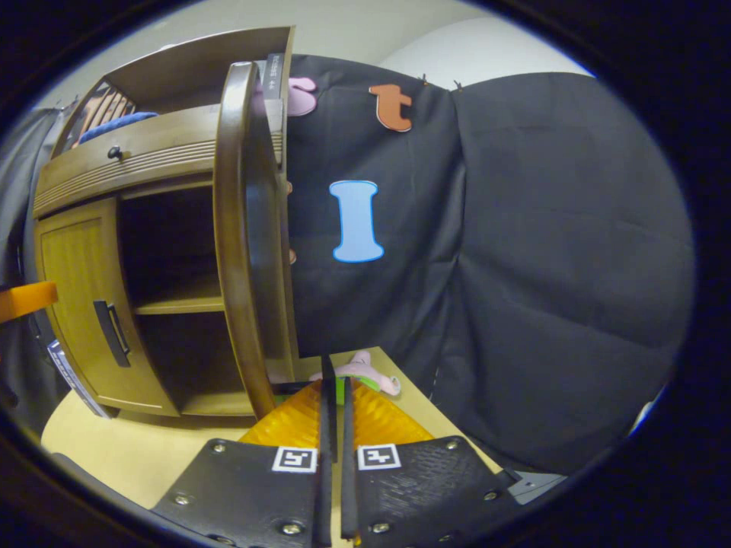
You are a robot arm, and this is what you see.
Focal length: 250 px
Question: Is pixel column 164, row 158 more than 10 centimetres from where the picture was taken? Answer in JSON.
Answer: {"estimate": true}

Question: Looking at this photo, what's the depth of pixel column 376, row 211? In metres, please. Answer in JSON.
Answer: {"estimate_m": 0.87}

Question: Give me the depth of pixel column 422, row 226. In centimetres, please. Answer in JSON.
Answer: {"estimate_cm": 94}

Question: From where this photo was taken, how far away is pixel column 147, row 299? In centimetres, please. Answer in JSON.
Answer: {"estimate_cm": 33}

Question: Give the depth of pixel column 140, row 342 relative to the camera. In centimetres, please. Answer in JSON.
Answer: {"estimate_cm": 29}

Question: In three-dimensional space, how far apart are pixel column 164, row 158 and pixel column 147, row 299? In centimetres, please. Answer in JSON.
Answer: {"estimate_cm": 30}

